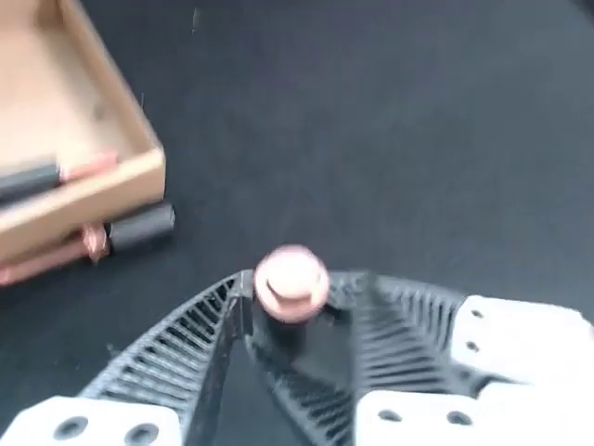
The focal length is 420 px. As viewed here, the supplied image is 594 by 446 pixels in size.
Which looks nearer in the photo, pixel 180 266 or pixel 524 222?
pixel 180 266

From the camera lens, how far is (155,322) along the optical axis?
22.9 centimetres

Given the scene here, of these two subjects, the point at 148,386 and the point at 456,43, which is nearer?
the point at 148,386

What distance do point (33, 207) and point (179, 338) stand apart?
0.13 m

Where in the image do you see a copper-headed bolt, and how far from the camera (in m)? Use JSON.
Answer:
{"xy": [290, 282], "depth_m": 0.118}

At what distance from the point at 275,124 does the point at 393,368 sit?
0.806 ft

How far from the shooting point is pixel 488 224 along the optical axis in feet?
1.08

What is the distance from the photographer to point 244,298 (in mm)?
119

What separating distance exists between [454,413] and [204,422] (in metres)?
0.05

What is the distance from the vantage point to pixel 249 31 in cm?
34.4

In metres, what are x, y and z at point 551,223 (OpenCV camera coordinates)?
(0.216, 0.004, 0.346)

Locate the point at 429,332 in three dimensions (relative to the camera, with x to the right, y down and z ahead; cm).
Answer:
(4.5, 3.6, 13.5)

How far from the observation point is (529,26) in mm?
478

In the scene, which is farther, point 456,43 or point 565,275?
point 456,43

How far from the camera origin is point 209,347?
0.10 m

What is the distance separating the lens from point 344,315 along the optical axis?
0.463ft

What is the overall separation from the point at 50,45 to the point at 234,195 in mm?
159

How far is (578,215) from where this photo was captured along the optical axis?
1.178 ft

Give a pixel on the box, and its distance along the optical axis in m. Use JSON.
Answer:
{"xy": [102, 190], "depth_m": 0.206}
